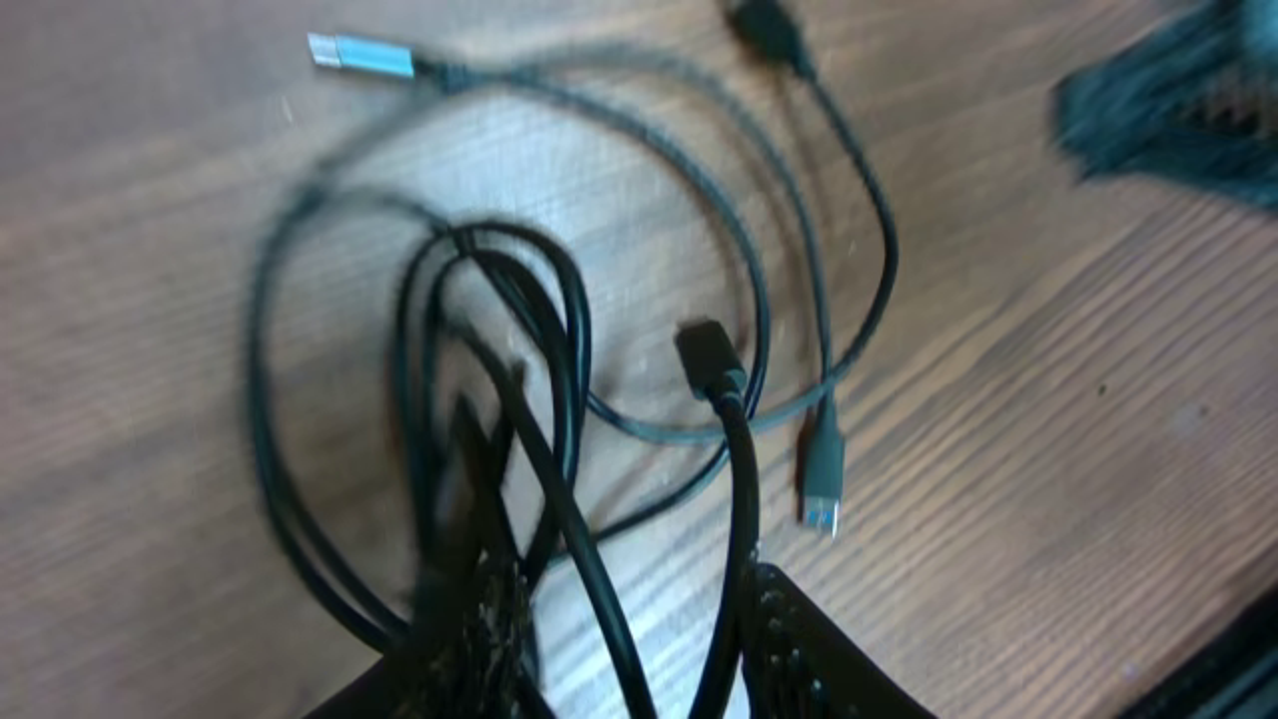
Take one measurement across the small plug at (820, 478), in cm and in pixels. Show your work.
Physical size ≈ 5.0 cm
Edges: (818, 529), (825, 397)
Size in pixels = sqrt((825 - 818)^2 + (529 - 397)^2) = 132 px
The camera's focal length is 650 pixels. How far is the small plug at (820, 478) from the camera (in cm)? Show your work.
Distance = focal length * physical size / size in pixels = 650 * 5.0 / 132 = 24.6 cm
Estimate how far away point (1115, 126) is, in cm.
12.8
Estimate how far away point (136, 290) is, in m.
0.18
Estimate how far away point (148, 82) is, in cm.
18.1
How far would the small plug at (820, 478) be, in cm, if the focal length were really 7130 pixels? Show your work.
Distance = focal length * physical size / size in pixels = 7130 * 5.0 / 132 = 270.1 cm
